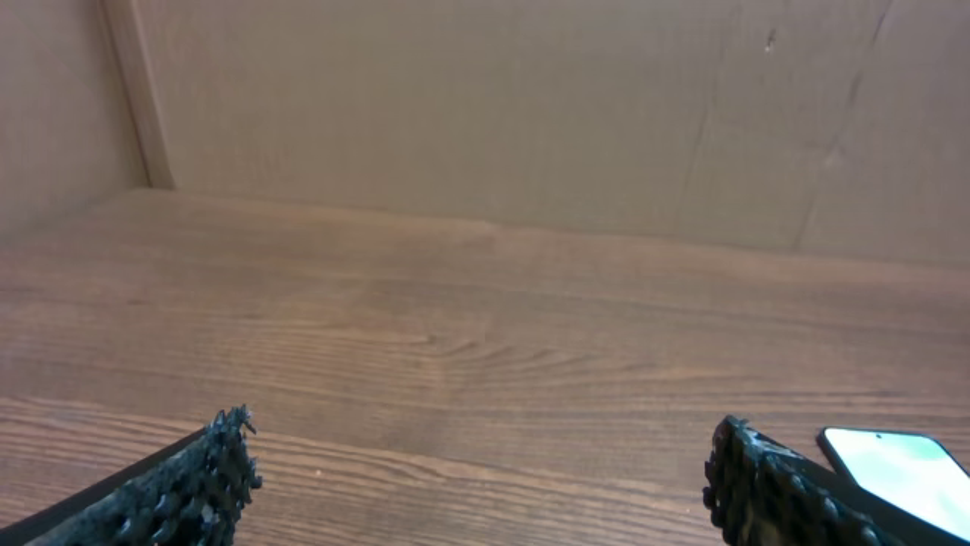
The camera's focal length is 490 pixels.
Query: Up or down in my own frame, to aim at the phone @ (901,464)? Tell me briefly.
Result: Direction: down.
Query: how far do the fingers have to go forward to get to the phone @ (901,464)
Measure in mm. Tell me briefly.
Result: 149 mm ahead.
